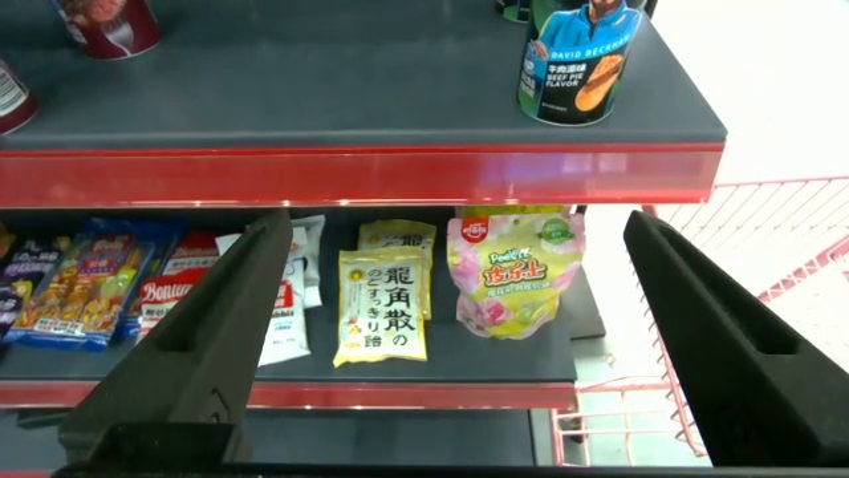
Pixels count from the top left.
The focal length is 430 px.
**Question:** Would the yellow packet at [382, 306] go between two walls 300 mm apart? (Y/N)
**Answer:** Y

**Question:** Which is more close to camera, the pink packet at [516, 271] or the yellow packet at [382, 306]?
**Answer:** Between the pink packet at [516, 271] and the yellow packet at [382, 306], the lens is nearest to the pink packet.

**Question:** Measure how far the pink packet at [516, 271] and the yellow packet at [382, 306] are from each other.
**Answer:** A straight line from the pink packet at [516, 271] to the yellow packet at [382, 306] would be 235 mm long.

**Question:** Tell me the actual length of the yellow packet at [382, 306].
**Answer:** The real-world length of the yellow packet at [382, 306] comes to approximately 189 mm.

